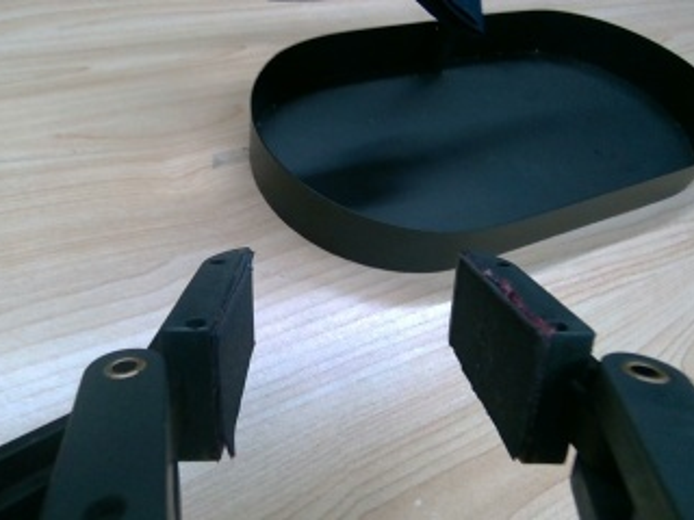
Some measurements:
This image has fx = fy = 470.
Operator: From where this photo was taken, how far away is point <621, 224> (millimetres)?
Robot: 265 millimetres
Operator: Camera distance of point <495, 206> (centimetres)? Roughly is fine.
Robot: 25 centimetres
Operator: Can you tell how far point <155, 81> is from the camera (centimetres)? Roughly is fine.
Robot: 26 centimetres
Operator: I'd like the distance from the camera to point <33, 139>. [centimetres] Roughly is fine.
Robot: 22 centimetres
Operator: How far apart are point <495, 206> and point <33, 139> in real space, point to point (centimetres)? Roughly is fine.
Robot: 24 centimetres
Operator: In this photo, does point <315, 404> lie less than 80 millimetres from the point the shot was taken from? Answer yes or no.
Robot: no
